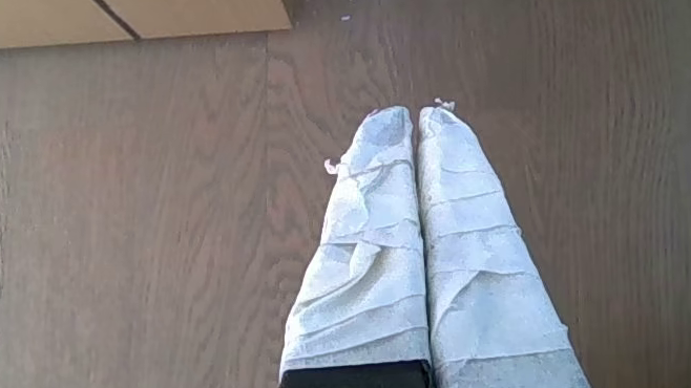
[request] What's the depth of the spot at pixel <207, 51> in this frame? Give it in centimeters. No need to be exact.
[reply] The camera is 68 cm from the spot at pixel <207, 51>.
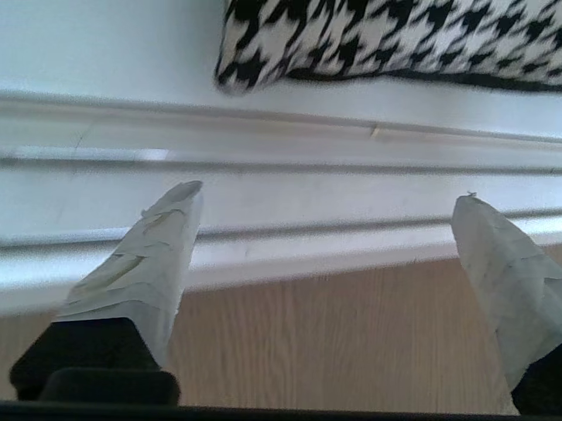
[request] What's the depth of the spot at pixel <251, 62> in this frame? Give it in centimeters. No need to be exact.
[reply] The camera is 16 cm from the spot at pixel <251, 62>.
